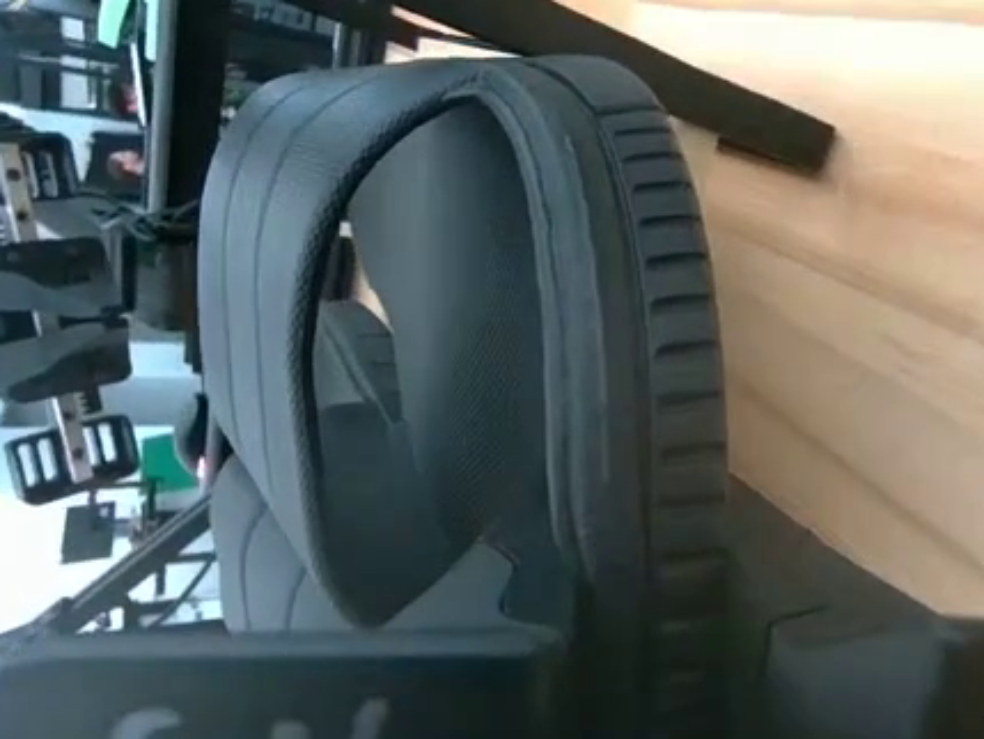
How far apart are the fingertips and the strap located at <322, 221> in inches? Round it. The fingertips are 2 inches from the strap located at <322, 221>.
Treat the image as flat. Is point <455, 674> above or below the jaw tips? Point <455, 674> appears below the jaw tips in the image.
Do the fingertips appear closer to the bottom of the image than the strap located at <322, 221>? Yes.
